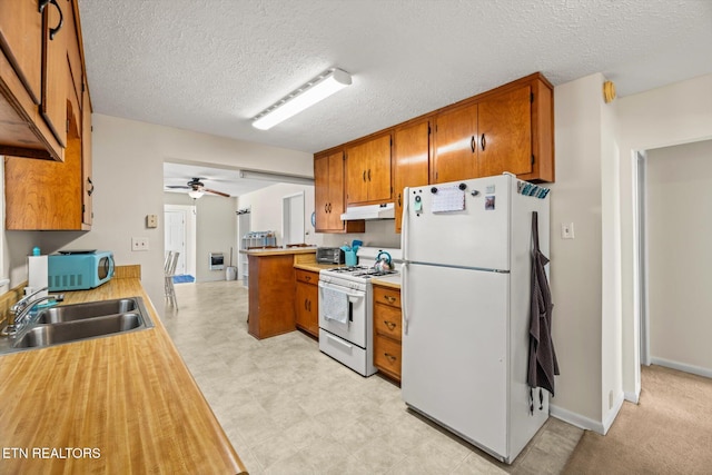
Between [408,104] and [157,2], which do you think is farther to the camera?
[408,104]

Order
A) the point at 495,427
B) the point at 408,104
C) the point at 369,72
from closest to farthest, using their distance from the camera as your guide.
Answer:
1. the point at 495,427
2. the point at 369,72
3. the point at 408,104

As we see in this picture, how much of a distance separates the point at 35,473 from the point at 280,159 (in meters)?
3.66

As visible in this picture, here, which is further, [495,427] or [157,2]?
[495,427]

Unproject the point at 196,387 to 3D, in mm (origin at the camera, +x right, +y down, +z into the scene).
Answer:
(-460, 433, 878)

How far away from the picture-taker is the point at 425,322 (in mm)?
2088

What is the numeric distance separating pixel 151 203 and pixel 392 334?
2.61 meters

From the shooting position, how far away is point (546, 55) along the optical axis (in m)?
1.83

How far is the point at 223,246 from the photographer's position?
27.5 feet

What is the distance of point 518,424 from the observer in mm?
1774

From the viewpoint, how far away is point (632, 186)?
2.31m

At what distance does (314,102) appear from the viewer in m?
2.34

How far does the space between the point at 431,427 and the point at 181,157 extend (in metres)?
3.31

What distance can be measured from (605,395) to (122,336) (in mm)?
2810

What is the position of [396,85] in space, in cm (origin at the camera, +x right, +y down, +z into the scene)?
(30, -111, 222)

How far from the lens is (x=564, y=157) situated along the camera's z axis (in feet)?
6.98

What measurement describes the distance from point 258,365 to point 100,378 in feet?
7.15

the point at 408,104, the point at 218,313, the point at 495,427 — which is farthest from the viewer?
the point at 218,313

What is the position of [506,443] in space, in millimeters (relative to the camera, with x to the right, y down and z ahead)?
(830, 1133, 1677)

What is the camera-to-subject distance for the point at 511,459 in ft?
5.58

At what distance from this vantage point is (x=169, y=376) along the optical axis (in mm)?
938

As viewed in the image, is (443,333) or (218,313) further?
(218,313)

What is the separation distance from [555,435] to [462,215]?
5.12 ft
